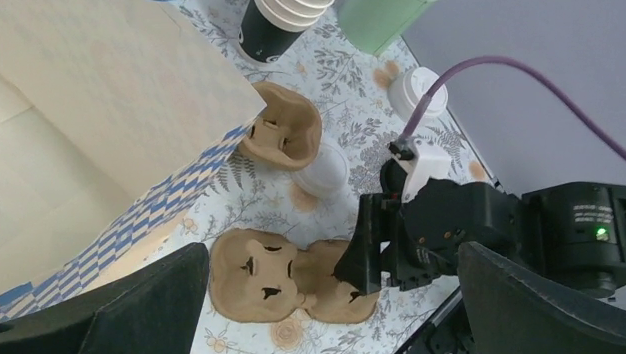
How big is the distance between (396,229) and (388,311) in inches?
7.77

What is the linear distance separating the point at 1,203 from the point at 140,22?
259 mm

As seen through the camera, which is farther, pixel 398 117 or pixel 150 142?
pixel 398 117

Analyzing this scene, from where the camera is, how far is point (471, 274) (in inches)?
5.19

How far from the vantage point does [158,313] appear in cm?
10.8

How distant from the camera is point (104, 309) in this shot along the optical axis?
8.7 centimetres

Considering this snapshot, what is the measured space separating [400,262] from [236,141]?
228mm

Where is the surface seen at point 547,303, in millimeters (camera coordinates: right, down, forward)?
(49, 26, 85)

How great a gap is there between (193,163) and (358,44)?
21.85 inches

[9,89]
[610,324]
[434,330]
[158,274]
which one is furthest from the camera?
[434,330]

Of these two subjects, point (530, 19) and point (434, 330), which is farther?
point (530, 19)

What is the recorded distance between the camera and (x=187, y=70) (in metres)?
0.268

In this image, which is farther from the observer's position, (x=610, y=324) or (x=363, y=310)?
(x=363, y=310)

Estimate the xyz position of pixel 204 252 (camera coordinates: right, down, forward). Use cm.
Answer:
(-3.6, 2.5, 14.5)

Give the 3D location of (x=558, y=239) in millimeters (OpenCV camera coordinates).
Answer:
(182, 46, 304)

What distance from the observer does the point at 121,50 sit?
30.3 centimetres

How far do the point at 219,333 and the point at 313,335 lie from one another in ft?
0.366

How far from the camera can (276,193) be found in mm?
550

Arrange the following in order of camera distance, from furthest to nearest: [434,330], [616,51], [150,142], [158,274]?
1. [616,51]
2. [434,330]
3. [150,142]
4. [158,274]

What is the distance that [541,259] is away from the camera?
312mm

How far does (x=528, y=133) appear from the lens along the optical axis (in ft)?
2.539

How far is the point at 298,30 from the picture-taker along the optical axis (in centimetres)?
53.8

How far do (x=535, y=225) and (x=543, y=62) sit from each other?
0.501m
